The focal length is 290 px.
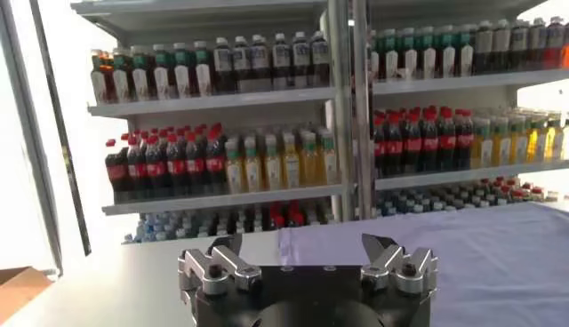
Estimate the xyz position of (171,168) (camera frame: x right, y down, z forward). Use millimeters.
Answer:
(-415, 1, 1072)

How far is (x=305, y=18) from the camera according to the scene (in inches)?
50.10

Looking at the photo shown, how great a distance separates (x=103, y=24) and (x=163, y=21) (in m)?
0.230

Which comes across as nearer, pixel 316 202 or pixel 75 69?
pixel 316 202

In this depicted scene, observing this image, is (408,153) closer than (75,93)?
Yes

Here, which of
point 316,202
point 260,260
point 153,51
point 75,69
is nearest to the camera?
point 260,260

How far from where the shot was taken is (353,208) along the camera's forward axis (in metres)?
1.067

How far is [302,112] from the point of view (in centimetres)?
141.4

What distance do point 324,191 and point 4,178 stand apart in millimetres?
1874

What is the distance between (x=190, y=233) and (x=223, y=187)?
0.764ft

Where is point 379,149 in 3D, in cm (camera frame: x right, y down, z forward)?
(35.9, -7.0, 111.2)

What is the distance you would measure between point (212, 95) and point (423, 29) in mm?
838

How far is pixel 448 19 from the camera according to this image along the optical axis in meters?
1.385

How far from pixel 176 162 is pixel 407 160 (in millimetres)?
877

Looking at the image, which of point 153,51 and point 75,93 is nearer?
point 153,51

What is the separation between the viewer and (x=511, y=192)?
1.215m

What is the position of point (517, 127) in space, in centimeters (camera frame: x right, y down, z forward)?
(91.4, -15.9, 113.9)

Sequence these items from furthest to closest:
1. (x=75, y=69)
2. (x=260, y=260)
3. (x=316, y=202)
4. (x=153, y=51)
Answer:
1. (x=75, y=69)
2. (x=316, y=202)
3. (x=153, y=51)
4. (x=260, y=260)

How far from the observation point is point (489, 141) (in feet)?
3.731

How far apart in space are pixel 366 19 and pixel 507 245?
0.763 m

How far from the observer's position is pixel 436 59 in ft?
3.676

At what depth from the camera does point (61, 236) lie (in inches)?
69.60

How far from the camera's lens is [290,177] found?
1108 millimetres
